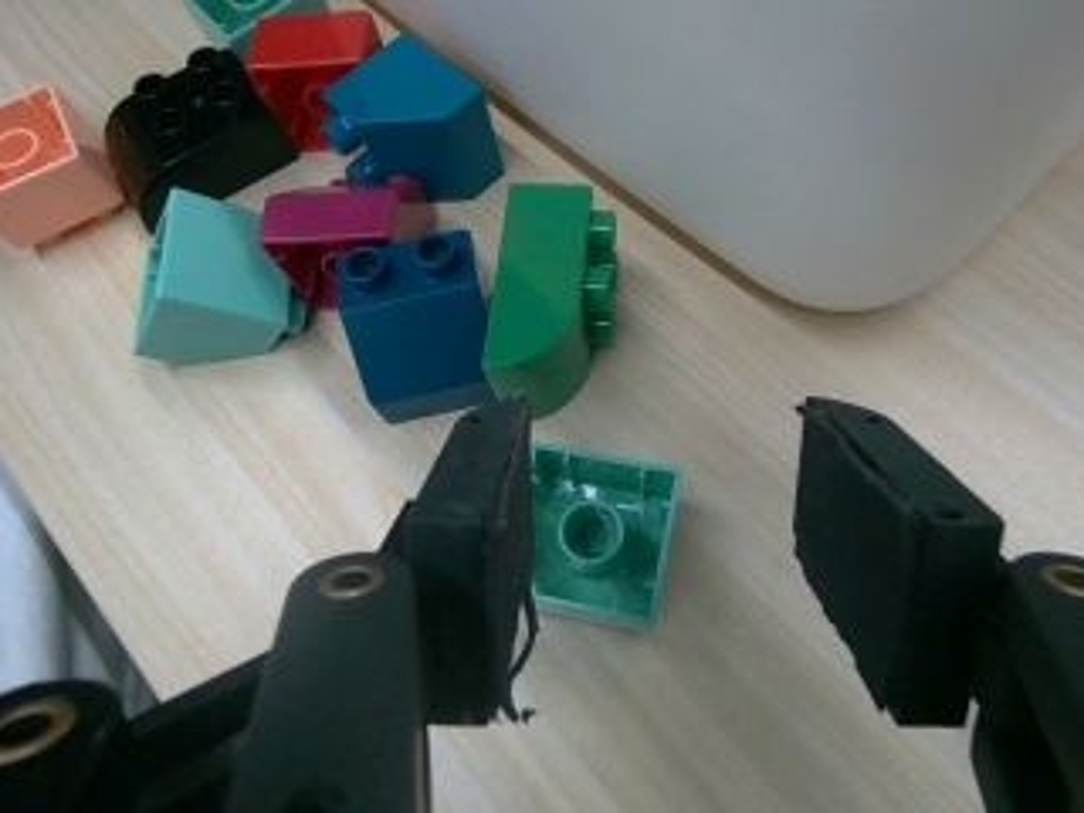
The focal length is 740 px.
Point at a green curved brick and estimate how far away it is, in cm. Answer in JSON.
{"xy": [557, 279], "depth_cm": 16.0}
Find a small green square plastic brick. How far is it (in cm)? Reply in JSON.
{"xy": [221, 306], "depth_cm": 17.3}
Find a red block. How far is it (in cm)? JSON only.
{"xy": [309, 45], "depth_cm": 19.2}
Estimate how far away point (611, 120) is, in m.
0.175
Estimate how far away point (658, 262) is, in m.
0.197
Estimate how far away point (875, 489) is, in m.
0.079
